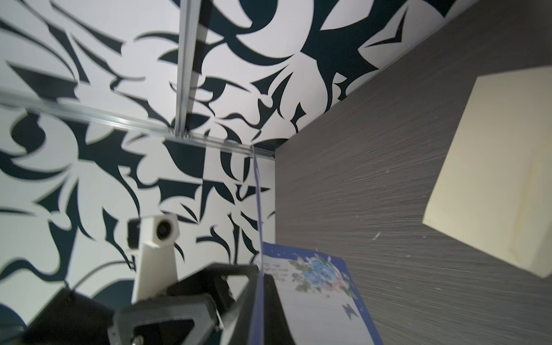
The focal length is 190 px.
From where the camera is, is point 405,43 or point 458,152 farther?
point 405,43

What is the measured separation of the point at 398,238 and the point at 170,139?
2.462 ft

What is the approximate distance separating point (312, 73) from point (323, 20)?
0.394 feet

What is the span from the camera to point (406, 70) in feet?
1.255

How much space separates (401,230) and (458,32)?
32.0 centimetres

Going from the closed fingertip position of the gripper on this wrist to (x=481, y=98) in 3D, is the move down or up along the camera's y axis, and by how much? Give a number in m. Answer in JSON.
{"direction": "up", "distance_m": 0.153}

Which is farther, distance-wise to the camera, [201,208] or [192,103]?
[201,208]

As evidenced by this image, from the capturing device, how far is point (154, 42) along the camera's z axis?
0.406 m

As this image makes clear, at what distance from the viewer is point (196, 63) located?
18.08 inches

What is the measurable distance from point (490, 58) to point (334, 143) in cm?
30.1

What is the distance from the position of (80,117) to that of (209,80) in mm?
460

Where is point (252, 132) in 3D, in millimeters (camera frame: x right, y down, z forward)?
(-50, -150, 739)

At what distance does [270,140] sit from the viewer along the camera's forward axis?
0.793 meters

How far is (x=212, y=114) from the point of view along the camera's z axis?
0.644 m

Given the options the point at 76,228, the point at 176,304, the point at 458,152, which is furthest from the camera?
the point at 76,228

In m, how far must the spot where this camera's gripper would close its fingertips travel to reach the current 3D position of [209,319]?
0.068

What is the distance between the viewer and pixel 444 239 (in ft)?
0.961

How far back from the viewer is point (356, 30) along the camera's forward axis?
1.255 feet

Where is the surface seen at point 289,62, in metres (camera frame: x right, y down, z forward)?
(0.056, -0.247, 0.456)

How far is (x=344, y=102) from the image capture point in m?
0.524

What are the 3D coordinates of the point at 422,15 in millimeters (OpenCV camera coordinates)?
(282, -266, 346)

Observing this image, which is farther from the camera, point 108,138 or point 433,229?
point 108,138

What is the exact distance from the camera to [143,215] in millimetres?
648

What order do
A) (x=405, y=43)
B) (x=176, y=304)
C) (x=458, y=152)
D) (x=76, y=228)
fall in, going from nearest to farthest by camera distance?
(x=176, y=304) → (x=458, y=152) → (x=405, y=43) → (x=76, y=228)

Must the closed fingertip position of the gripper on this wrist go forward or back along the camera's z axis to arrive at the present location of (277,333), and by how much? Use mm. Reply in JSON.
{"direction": "back", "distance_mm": 35}

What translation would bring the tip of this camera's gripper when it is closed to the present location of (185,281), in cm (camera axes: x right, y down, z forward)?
(-8.8, 5.8, 11.4)

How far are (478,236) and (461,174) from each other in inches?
3.21
